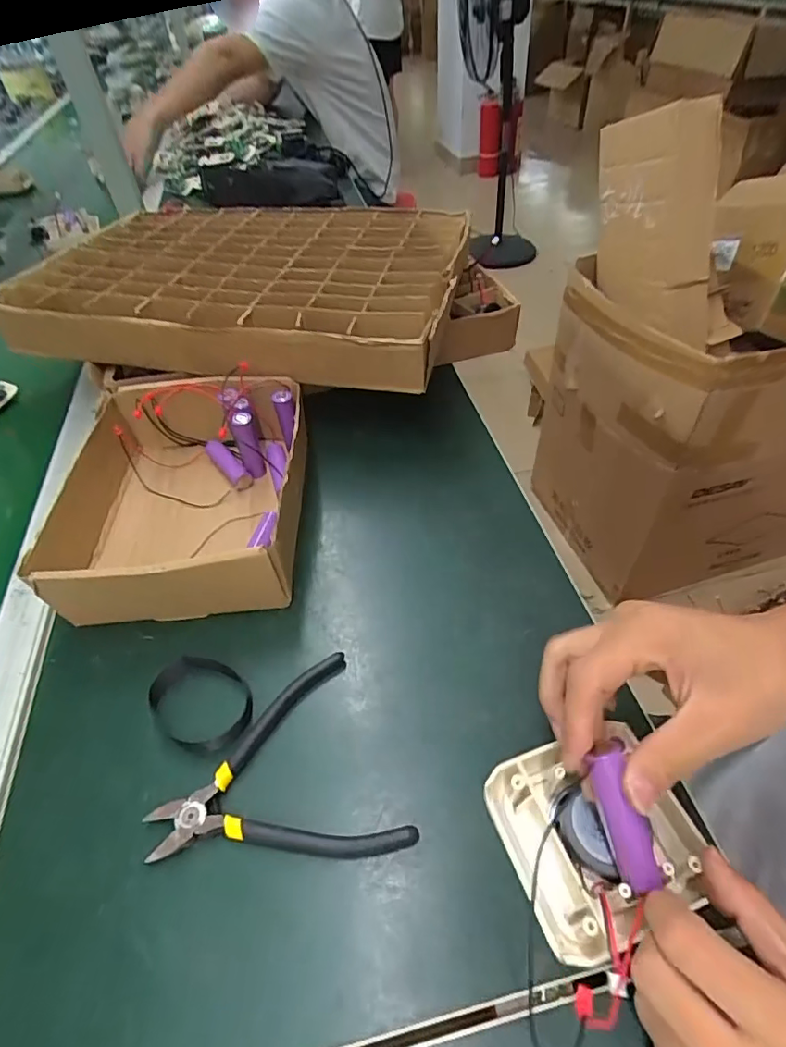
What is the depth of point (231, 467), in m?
0.501
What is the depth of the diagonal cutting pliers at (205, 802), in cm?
31.4
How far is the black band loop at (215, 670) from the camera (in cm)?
35.0
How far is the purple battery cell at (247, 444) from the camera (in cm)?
49.0
